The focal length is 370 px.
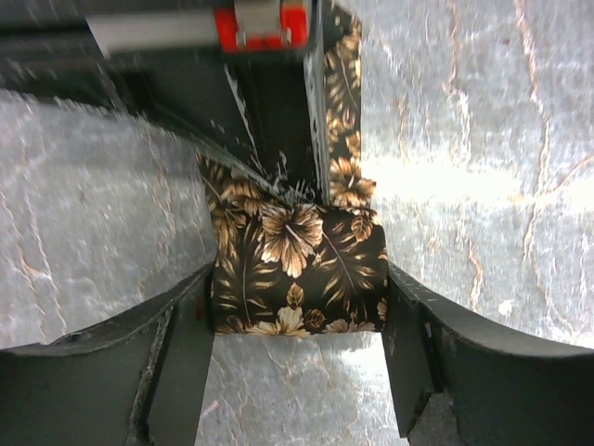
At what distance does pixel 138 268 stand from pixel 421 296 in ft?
0.429

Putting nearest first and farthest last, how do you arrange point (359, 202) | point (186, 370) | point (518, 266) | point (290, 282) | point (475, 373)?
1. point (475, 373)
2. point (186, 370)
3. point (290, 282)
4. point (359, 202)
5. point (518, 266)

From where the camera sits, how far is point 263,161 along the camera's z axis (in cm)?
13.6

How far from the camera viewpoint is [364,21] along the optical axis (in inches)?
6.90

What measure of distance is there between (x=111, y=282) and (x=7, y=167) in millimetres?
73

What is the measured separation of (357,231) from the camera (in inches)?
5.32

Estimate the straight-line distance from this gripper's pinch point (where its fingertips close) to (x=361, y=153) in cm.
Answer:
6.0

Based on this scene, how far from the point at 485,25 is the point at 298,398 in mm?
203

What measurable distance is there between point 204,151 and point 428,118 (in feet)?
0.358

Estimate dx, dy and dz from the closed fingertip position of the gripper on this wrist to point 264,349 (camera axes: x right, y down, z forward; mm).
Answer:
(-16, 41, 24)

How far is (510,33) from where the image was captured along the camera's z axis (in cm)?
17.8

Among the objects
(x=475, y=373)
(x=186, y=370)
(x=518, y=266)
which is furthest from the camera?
(x=518, y=266)

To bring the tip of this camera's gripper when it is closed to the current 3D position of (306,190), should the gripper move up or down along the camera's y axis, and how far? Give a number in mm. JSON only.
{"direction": "up", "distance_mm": 32}

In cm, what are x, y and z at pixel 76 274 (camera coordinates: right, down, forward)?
(-10.7, 2.4, 17.1)

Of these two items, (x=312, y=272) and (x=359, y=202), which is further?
(x=359, y=202)

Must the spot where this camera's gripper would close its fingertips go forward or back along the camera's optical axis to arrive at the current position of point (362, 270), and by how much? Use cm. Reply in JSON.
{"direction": "back", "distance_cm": 1.9}

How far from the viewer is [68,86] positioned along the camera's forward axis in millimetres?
108

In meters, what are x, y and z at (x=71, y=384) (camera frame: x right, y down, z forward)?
(-0.034, 0.023, 0.053)

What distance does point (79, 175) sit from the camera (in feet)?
0.560

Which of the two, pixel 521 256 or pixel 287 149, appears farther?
pixel 521 256

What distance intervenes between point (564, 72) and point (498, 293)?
0.114 metres

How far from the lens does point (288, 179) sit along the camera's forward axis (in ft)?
0.467

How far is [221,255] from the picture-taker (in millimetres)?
133

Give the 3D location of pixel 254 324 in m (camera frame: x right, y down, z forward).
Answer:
(-0.017, 0.036, 0.131)

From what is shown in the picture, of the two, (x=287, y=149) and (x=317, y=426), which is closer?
(x=287, y=149)

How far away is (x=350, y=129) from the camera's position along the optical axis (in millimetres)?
163

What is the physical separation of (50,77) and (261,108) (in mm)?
61
